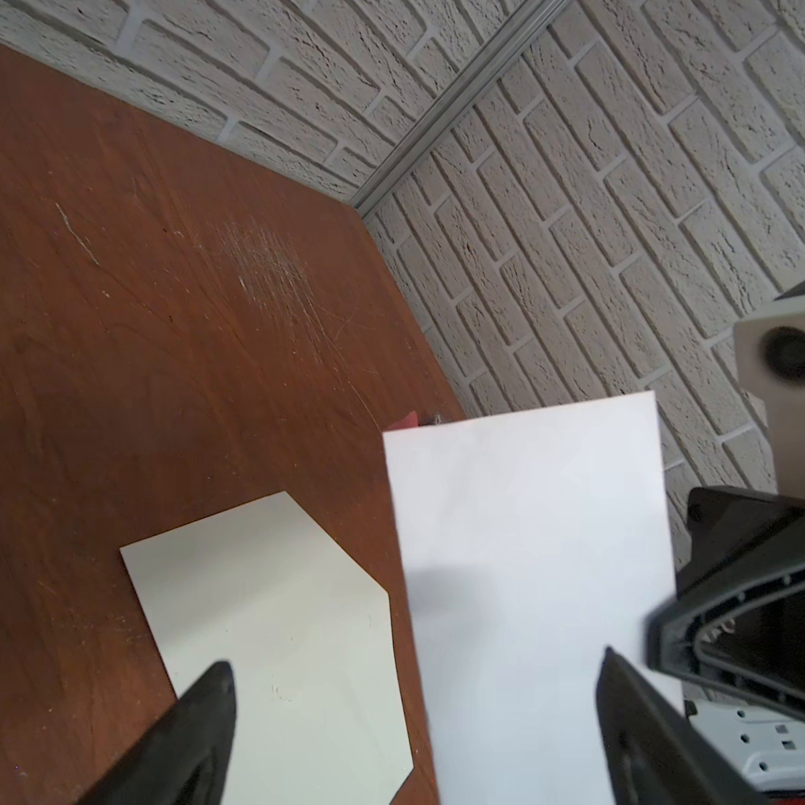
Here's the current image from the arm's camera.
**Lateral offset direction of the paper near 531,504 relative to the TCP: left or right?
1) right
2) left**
1) right

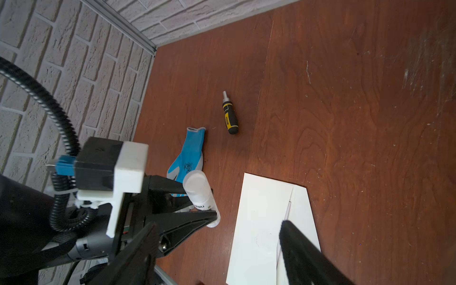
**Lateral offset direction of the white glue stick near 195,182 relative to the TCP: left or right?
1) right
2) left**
2) left

